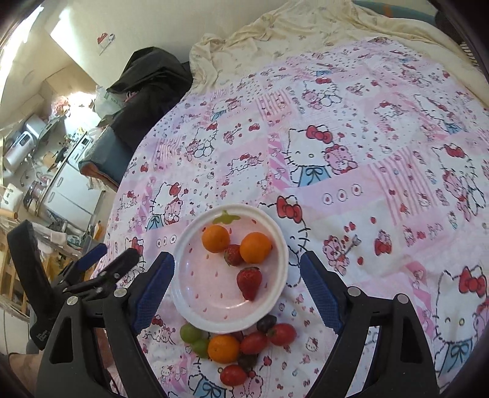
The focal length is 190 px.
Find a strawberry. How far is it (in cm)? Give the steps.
Position in the image: (248, 279)
Endpoints: (236, 277), (259, 286)
Apparent size = sqrt((259 - 236)**2 + (286 - 277)**2) = 25 px
Physical size ~ 3.2 cm
Depth = focal length * physical size / apparent size = 190 * 3.2 / 25 = 24.3 cm
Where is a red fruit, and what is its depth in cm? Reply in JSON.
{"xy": [255, 342], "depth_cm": 18.1}
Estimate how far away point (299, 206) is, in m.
0.249
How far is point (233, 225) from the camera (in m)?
0.308
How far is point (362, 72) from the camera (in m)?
0.324
